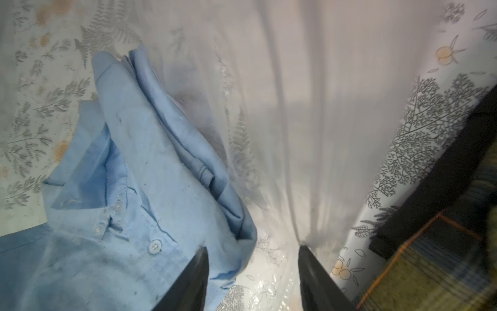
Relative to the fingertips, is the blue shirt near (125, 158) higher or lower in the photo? higher
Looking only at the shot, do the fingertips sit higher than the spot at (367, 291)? yes
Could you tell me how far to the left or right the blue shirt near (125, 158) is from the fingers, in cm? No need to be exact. left by 11 cm
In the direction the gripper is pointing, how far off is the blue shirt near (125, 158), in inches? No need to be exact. 3 in
